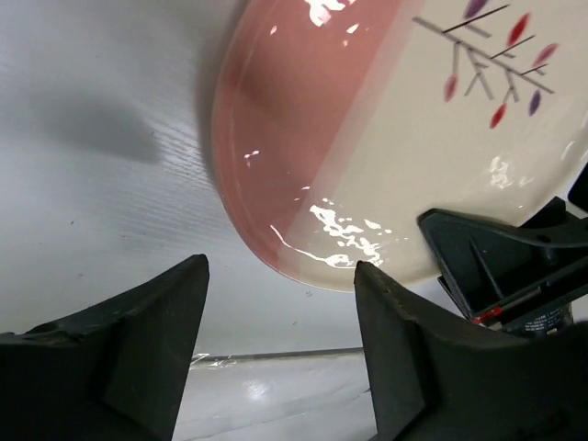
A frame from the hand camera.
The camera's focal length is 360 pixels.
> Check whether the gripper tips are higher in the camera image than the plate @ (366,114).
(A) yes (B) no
(B)
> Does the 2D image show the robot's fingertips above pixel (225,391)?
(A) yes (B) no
(A)
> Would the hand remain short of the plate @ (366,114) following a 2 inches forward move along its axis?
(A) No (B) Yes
(B)
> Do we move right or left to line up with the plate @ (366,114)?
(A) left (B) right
(B)
